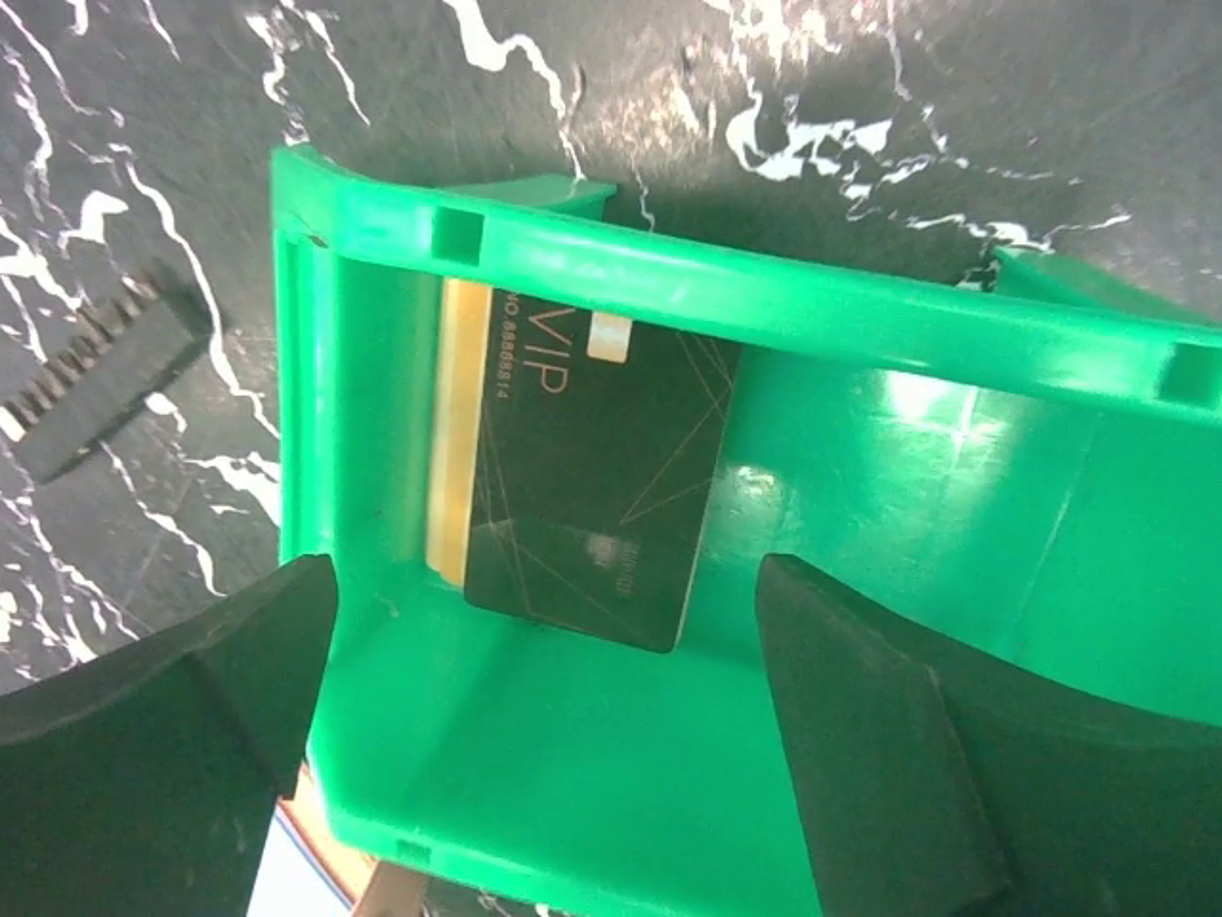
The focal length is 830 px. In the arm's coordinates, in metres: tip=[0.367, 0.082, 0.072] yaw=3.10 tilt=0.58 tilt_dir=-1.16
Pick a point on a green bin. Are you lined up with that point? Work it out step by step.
Green bin: pixel (1056, 459)
Going straight down, the gripper lands at: (599, 479)
Error right in the picture ≈ 0.097 m
Error up in the picture ≈ 0.011 m
Picture right, in the arm's axes = (cos(yaw), sin(yaw)) = (cos(3.10), sin(3.10)) = (-0.999, 0.042)
Picture up, in the arm's axes = (-sin(yaw), cos(yaw)) = (-0.042, -0.999)
Move = error right · picture right + error up · picture up = 0.097 · (-0.999, 0.042) + 0.011 · (-0.042, -0.999) = (-0.097, -0.007) m
Target = tip + move = (0.367, 0.082) + (-0.097, -0.007) = (0.270, 0.075) m
Length of the move = √((-0.097)² + (-0.007)²) = 0.097 m
Lined up (within 0.02 m)? 0.097 ≥ 0.02, so no
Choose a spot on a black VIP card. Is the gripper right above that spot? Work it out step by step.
Black VIP card: pixel (606, 386)
Going straight down, the gripper lands at: (599, 479)
Error right in the picture ≈ 0.001 m
Error up in the picture ≈ 0.023 m
Picture right, in the arm's axes = (cos(yaw), sin(yaw)) = (cos(3.10), sin(3.10)) = (-0.999, 0.042)
Picture up, in the arm's axes = (-sin(yaw), cos(yaw)) = (-0.042, -0.999)
Move = error right · picture right + error up · picture up = 0.001 · (-0.999, 0.042) + 0.023 · (-0.042, -0.999) = (-0.002, -0.023) m
Target = tip + move = (0.367, 0.082) + (-0.002, -0.023) = (0.365, 0.059) m
Length of the move = √((-0.002)² + (-0.023)²) = 0.023 m
Lined up (within 0.02 m)? 0.023 ≥ 0.02, so no
